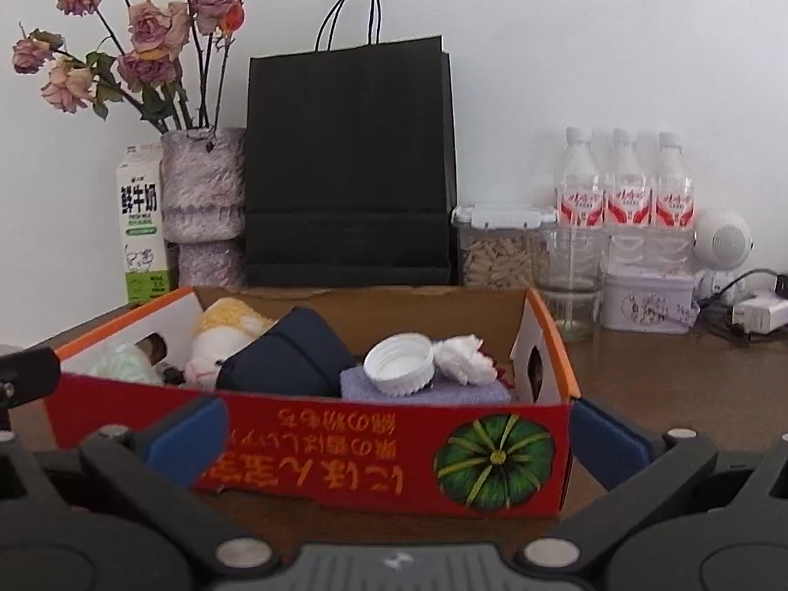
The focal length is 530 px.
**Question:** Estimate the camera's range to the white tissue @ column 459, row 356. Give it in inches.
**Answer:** Around 11.9 in.

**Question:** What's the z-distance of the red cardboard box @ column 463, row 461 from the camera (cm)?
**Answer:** 24.6 cm from the camera.

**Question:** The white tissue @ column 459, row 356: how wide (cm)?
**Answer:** It measures about 3.3 cm.

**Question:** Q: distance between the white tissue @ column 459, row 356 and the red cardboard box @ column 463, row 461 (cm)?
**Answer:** Straight line: 7.1 cm.

